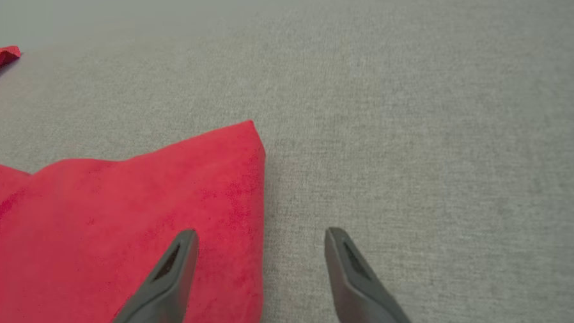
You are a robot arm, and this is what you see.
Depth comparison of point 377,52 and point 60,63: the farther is point 60,63.
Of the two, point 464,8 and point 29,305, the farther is point 464,8.
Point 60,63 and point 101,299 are 34.6cm apart.
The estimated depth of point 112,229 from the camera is 12.8cm.
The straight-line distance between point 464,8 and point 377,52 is 8.4cm.
